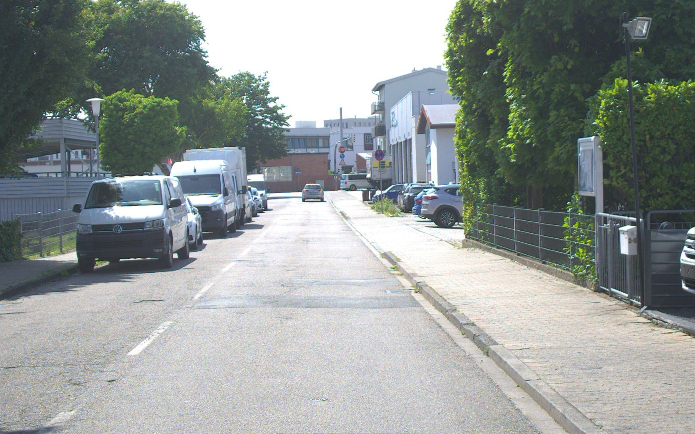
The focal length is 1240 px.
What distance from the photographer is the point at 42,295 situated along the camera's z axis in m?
20.4

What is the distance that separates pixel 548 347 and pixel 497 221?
15318 millimetres

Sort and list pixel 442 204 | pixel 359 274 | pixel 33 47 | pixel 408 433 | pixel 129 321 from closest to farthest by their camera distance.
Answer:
pixel 408 433 → pixel 129 321 → pixel 359 274 → pixel 33 47 → pixel 442 204

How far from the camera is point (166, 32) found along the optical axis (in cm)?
6363

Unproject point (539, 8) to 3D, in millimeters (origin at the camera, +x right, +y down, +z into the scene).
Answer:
(2862, -2999, 18307)

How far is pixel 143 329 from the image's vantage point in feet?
47.1

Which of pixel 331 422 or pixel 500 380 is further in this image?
pixel 500 380

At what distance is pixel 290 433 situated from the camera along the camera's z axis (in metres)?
8.04

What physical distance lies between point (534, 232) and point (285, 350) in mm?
10930

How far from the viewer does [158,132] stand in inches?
2007

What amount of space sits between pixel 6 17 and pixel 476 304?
13.8 metres

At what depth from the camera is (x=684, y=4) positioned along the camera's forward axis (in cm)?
1761

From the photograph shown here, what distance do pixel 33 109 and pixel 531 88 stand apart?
11293 mm

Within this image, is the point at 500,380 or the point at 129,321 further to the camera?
the point at 129,321

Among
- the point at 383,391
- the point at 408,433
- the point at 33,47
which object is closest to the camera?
the point at 408,433

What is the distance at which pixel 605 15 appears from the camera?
18.4 metres

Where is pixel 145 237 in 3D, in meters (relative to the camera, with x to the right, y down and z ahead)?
(-4.00, 0.49, 24.88)

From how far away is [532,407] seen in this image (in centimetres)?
920

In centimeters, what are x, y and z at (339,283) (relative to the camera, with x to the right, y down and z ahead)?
(-9, 118, 2076)

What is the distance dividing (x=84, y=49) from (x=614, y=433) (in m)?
20.8

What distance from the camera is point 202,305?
1729 centimetres

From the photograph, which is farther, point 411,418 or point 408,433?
point 411,418

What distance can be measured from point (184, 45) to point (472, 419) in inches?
2234
